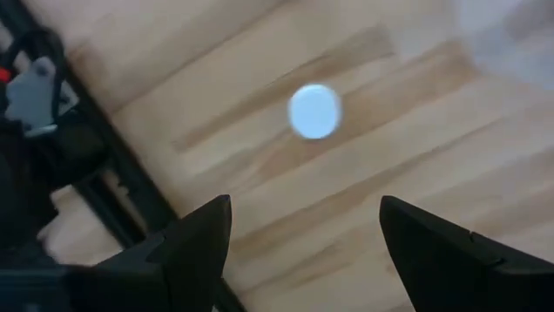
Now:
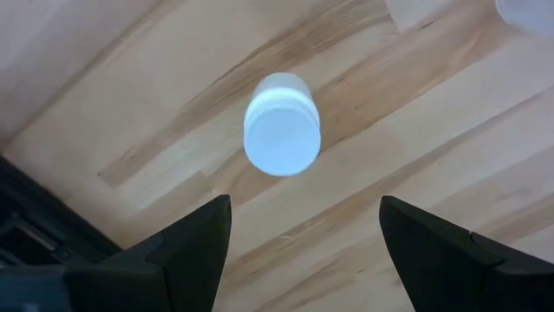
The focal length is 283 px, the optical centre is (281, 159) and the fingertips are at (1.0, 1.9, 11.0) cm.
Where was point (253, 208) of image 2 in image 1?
[277, 184]
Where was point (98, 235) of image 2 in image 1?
[157, 193]
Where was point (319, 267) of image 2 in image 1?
[323, 247]
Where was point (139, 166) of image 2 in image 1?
[202, 139]
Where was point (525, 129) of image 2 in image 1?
[493, 146]
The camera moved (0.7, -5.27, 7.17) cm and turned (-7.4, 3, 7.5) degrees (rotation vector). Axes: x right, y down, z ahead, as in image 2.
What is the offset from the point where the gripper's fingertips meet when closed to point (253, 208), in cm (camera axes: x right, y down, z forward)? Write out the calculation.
Same point in image 1: (277, 184)
Lens distortion: small
Without the rotation = (277, 184) rotated by (7.4, -3, -7.5) degrees = (263, 149)
Shift in y = 149 − 208 = -59 px
Pixels from centre = 149 − 159 = -10 px
Depth = (focal length × move down − pixels from centre × move ahead) / shift = (283 × (-5.27) − (-10) × 7.17) / (-59) = (-1491.41 − (-71.7)) / (-59) = -1419.71 / (-59) = 24.1 cm
Right of the camera = (x − centre x) × depth / focal length = (253 − 281) × 24.1 / 283 = -2.4 cm
Down from the camera = (y − centre y) × depth / focal length = (208 − 159) × 24.1 / 283 = 4.2 cm
From the fingertips = (right, down, depth) − fingertips = (-2.4, 4.2, 24.1) − (1.0, 1.9, 11.0) = (-3.4, 2.3, 13.1) cm
Between the fingers? no
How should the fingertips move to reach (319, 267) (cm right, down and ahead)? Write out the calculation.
Same point in image 1: (323, 247)
Lens distortion: small
Without the rotation = (323, 247) rotated by (7.4, -3, -7.5) degrees = (315, 203)
Shift in y = 203 − 267 = -64 px
Pixels from centre = 203 − 159 = 44 px
Depth = (focal length × move down − pixels from centre × move ahead) / shift = (283 × (-5.27) − 44 × 7.17) / (-64) = (-1491.41 − 315.48) / (-64) = -1806.89 / (-64) = 28.2 cm
Right of the camera = (x − centre x) × depth / focal length = (319 − 281) × 28.2 / 283 = 3.8 cm
Down from the camera = (y − centre y) × depth / focal length = (267 − 159) × 28.2 / 283 = 10.8 cm
From the fingertips = (right, down, depth) − fingertips = (3.8, 10.8, 28.2) − (1.0, 1.9, 11.0) = (2.8, 8.9, 17.2) cm
Between the fingers? no
